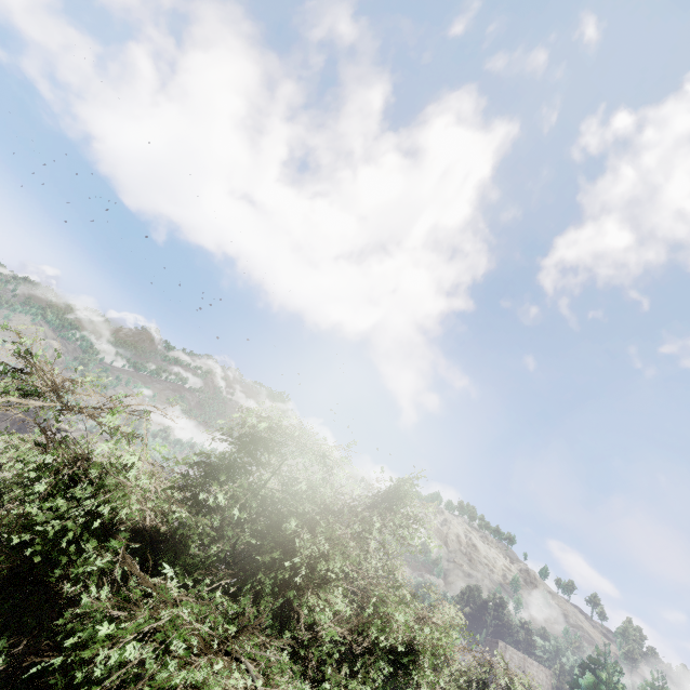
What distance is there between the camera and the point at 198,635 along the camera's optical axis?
112 inches

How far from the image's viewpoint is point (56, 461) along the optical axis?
3.28 metres

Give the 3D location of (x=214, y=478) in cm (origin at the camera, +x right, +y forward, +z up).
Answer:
(-156, 412, -159)

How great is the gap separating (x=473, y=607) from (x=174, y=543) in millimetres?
88018

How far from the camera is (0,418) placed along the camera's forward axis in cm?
2727

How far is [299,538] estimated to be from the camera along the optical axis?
13.5 ft

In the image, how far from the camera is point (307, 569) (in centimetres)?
398

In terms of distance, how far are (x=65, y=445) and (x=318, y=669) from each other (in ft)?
14.0

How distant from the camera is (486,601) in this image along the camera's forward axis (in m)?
70.5

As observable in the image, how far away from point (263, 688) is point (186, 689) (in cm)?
70

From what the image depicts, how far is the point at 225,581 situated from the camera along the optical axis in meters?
4.11

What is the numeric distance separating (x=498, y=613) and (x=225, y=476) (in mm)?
88621

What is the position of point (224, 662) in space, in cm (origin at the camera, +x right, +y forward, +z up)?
(-95, 271, -249)

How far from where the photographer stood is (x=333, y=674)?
3.96 metres

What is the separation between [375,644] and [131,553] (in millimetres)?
3807

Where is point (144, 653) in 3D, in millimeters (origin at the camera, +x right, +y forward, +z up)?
(-1520, 2616, -2339)

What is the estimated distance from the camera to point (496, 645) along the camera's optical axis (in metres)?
39.6
